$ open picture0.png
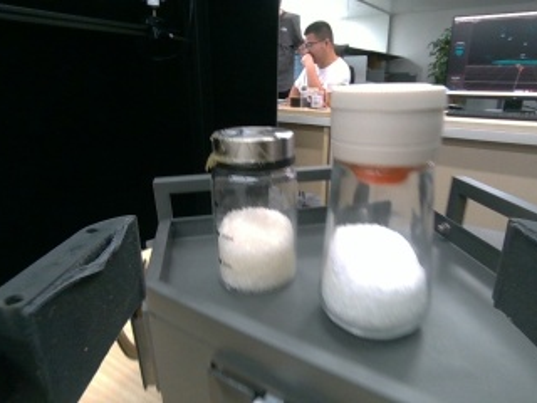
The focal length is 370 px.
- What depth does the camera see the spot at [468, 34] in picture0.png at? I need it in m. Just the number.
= 1.46
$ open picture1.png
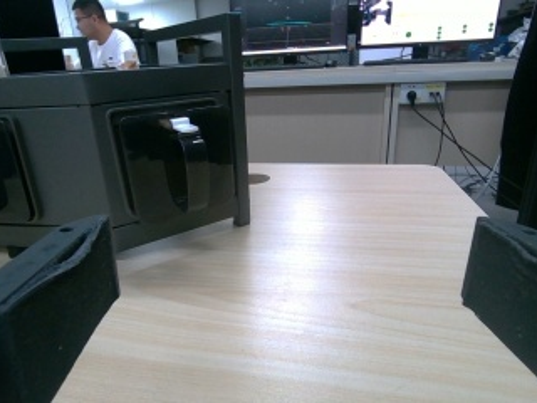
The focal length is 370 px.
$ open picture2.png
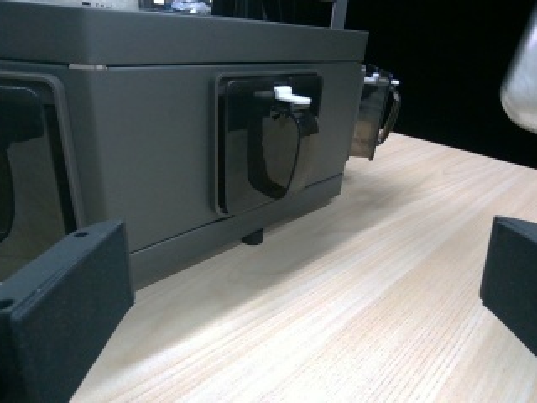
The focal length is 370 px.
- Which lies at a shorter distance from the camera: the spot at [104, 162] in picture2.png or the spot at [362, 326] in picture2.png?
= spot at [104, 162] in picture2.png
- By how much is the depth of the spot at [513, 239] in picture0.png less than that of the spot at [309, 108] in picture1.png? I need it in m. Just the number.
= 1.54
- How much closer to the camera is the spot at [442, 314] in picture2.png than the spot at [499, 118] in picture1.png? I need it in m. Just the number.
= 1.28
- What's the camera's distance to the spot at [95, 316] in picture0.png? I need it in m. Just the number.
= 0.07
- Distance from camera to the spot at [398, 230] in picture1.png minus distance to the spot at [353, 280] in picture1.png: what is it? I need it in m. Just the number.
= 0.07
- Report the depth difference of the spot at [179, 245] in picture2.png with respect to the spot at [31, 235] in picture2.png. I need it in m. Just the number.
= 0.04
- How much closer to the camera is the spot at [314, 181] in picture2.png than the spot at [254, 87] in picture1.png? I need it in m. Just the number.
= 1.36
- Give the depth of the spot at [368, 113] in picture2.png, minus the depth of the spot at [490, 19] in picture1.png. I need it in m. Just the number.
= -1.62
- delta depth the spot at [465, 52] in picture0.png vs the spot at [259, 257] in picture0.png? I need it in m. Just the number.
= 1.25
